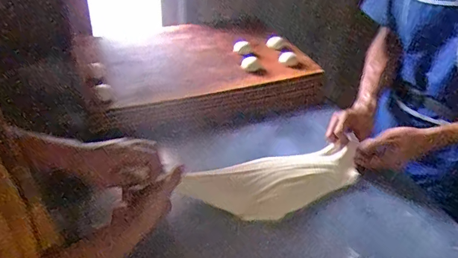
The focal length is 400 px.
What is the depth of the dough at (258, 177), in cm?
76.5
